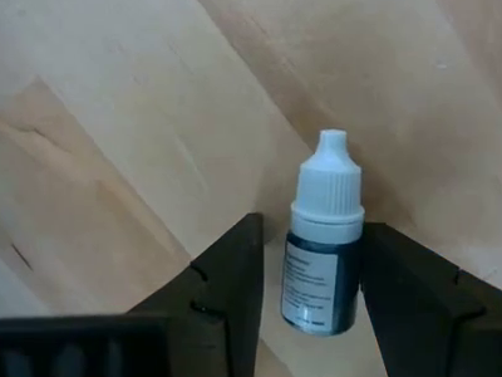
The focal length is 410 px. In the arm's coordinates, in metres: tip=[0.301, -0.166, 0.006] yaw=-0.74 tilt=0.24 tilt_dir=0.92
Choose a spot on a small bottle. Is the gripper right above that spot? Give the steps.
Small bottle: at (320, 264)
Spot straight below the gripper: (315, 234)
Offset right in the image ≈ 0.000 m
Offset up in the image ≈ -0.003 m
Image right, in the arm's axes = (cos(yaw), sin(yaw)) = (cos(-0.74), sin(-0.74)) = (0.738, -0.674)
Image up, in the arm's axes = (-sin(yaw), cos(yaw)) = (0.674, 0.738)
Move = offset right × image right + offset up × image up = 0.000 × (0.738, -0.674) + (-0.003) × (0.674, 0.738) = (-0.002, -0.002) m
Target = tip + move = (0.301, -0.166) + (-0.002, -0.002) = (0.299, -0.168) m
Distance to move = √((-0.002)² + (-0.002)²) = 0.003 m
Lined up (within 0.02 m)? 0.003 < 0.02, so yes
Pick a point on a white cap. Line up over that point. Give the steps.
White cap: at (326, 207)
Spot straight below the gripper: (315, 234)
Offset right in the image ≈ 0.001 m
Offset up in the image ≈ 0.011 m
Image right, in the arm's axes = (cos(yaw), sin(yaw)) = (cos(-0.74), sin(-0.74)) = (0.738, -0.674)
Image up, in the arm's axes = (-sin(yaw), cos(yaw)) = (0.674, 0.738)
Move = offset right × image right + offset up × image up = 0.001 × (0.738, -0.674) + 0.011 × (0.674, 0.738) = (0.008, 0.007) m
Target = tip + move = (0.301, -0.166) + (0.008, 0.007) = (0.309, -0.159) m
Distance to move = √(0.008² + 0.007²) = 0.011 m
Lined up before the move (within 0.02 m)? 0.011 < 0.02, so yes
